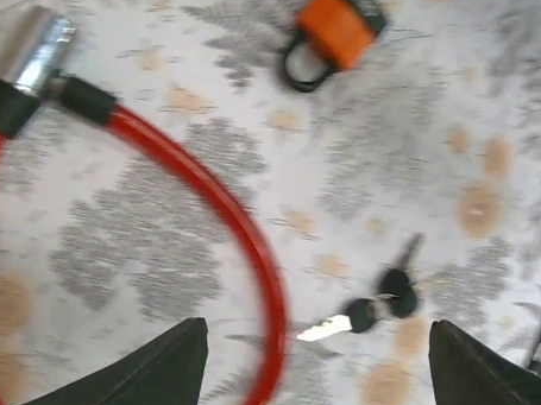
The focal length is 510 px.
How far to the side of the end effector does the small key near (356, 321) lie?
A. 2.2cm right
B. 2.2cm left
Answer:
A.
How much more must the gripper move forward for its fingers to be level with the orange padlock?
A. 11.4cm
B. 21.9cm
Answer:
B.
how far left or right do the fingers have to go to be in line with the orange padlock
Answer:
1.2cm right
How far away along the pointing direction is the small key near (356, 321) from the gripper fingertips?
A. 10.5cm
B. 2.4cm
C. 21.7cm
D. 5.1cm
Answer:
A.
